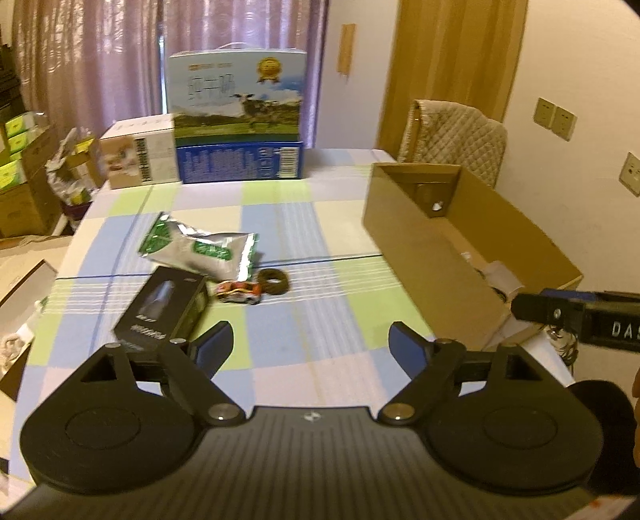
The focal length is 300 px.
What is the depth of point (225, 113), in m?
0.54
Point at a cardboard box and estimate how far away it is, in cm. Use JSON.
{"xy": [423, 243], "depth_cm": 37.5}
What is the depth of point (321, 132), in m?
1.46
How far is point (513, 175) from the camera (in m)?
0.87
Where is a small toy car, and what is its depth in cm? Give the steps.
Pixel: (227, 291)
Opposite edges: (215, 291), (261, 293)
Span in the image = sqrt((261 - 215)^2 + (293 - 291)^2) = 46 px
Actual span ≈ 6.4 cm
Distance from the camera = focal length * actual span / span in the image = 300 * 6.4 / 46 = 41.7 cm
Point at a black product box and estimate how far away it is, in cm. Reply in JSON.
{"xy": [167, 307], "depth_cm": 32.3}
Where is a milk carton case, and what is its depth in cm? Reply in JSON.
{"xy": [230, 93], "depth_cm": 51.2}
